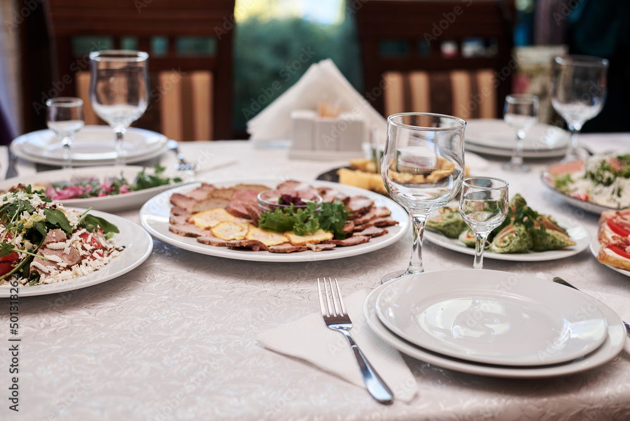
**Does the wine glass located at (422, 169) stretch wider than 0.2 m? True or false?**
false

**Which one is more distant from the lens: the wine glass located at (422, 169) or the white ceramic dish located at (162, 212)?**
That would be the white ceramic dish.

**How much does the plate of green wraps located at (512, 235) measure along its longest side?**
Maybe 0.215 m.

